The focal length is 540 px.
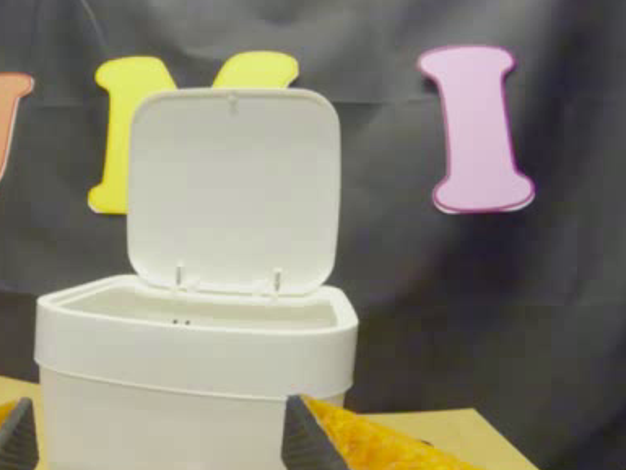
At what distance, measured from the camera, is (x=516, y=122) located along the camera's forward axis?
2.561 feet

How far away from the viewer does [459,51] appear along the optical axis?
2.589ft

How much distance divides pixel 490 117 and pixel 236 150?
0.50 m

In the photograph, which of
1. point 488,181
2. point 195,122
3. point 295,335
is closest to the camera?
point 295,335

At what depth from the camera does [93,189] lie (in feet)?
2.62

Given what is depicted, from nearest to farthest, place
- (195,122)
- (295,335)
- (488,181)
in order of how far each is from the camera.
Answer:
(295,335) → (195,122) → (488,181)

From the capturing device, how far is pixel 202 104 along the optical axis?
0.44 metres

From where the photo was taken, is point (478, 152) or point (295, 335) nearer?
point (295, 335)

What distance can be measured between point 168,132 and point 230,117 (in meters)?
0.06

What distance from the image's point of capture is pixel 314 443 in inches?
5.11

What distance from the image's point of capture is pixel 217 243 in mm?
466

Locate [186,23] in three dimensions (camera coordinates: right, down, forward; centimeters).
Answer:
(-20.5, -41.6, 81.0)

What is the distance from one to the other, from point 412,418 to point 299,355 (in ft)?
1.98

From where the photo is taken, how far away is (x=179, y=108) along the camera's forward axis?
442mm

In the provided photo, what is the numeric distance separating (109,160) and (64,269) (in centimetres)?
22.5

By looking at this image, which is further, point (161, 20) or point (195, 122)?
point (161, 20)

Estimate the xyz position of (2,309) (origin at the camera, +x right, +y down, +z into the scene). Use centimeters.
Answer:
(-53.1, 16.5, 78.3)

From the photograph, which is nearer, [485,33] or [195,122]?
[195,122]

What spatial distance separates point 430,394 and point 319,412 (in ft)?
2.42

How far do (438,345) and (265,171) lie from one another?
1.660 feet

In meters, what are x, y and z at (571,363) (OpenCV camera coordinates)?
(0.461, 0.254, 0.789)

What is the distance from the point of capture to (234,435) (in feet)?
0.92

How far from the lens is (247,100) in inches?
17.29
